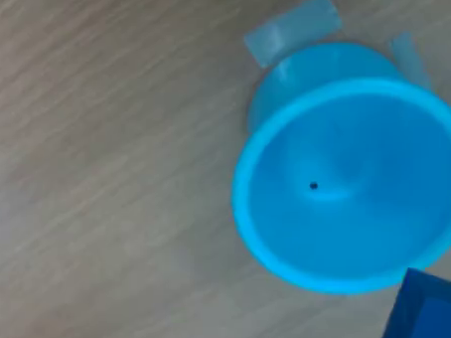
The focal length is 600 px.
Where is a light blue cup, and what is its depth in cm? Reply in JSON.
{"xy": [355, 186], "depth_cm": 32.1}
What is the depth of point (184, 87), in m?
0.289
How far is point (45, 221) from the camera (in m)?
0.316
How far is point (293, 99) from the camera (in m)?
0.222
